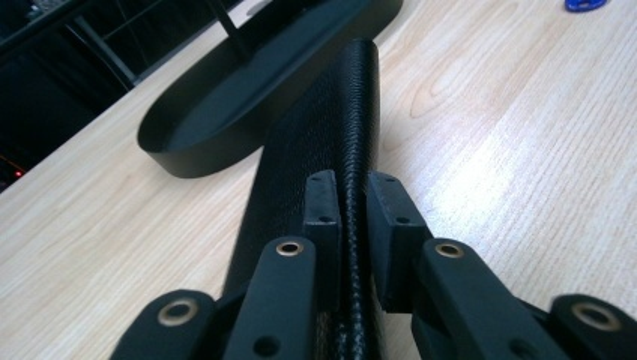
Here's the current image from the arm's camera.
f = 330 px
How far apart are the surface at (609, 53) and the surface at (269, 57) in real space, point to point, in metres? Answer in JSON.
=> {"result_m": 0.281}
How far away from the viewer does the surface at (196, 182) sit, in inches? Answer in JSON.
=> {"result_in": 10.0}
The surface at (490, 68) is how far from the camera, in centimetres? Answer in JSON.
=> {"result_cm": 20.0}
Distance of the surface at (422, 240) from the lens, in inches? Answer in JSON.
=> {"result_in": 3.0}
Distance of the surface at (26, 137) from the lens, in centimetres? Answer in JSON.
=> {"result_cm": 134.6}
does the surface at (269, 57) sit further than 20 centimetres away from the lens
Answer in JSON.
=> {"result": true}
